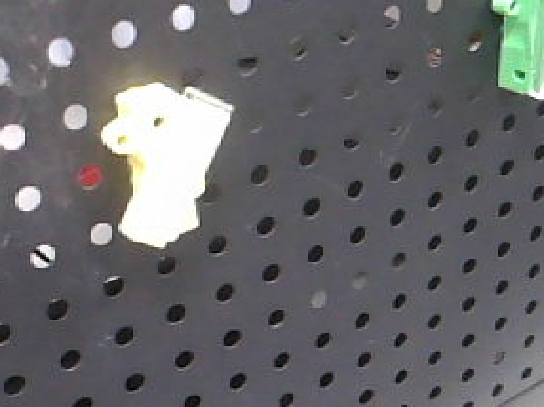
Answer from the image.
[INFO] point (139, 107) z-depth: 0.224 meters.
[INFO] nearer item, point (115, 141) vs point (305, 132): Point (115, 141).
[INFO] distance point (449, 107) to point (305, 132): 0.054 meters.
[INFO] estimated depth of point (354, 263): 0.287 meters.
